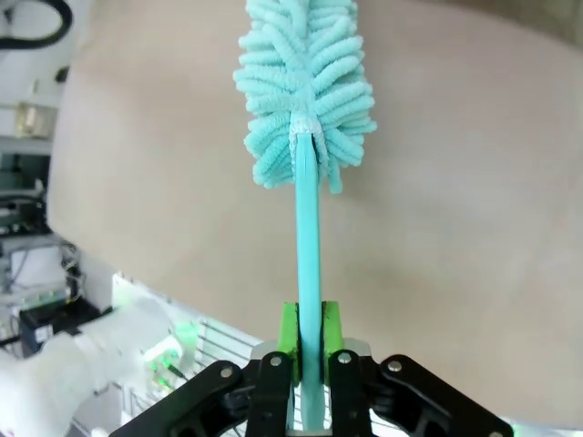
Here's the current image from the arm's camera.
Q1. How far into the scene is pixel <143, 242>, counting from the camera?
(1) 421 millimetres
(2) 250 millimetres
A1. 1

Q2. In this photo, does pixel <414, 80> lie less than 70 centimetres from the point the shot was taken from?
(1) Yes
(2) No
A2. 1

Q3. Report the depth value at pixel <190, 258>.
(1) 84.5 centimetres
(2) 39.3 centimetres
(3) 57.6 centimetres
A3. 2

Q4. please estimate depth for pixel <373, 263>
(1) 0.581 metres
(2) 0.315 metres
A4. 2

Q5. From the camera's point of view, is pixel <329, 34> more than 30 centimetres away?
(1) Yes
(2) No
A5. 2

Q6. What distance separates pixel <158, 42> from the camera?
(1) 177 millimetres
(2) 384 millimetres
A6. 2

